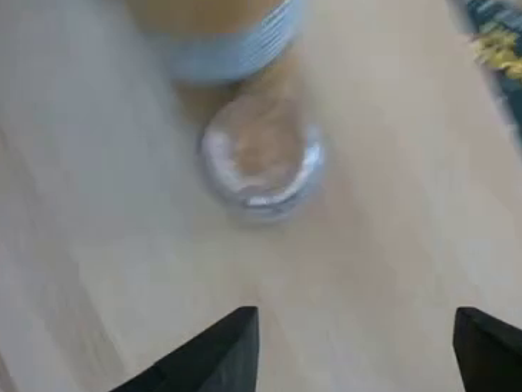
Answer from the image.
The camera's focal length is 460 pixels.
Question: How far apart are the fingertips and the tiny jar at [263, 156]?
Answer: 0.107 m

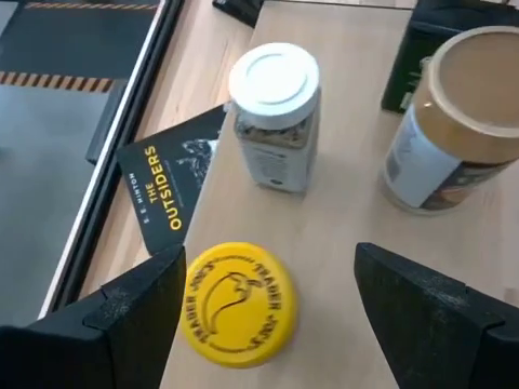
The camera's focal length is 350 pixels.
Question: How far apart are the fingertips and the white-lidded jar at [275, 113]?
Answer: 0.081 m

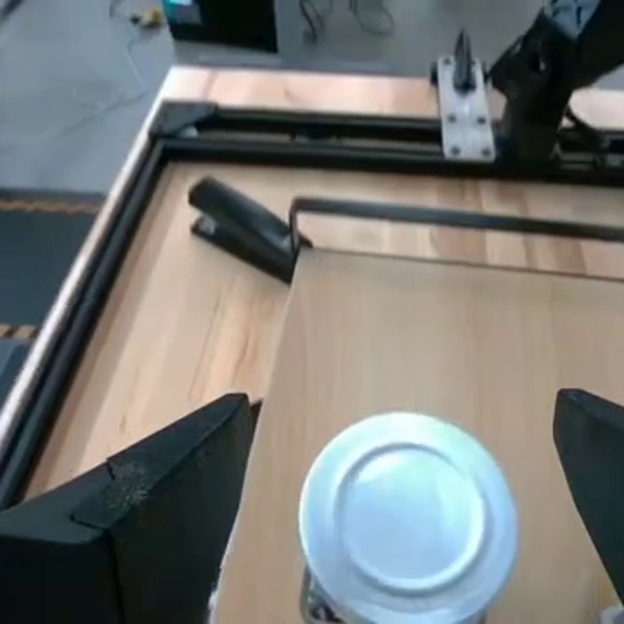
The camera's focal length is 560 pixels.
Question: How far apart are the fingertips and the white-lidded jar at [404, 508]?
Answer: 0.020 m

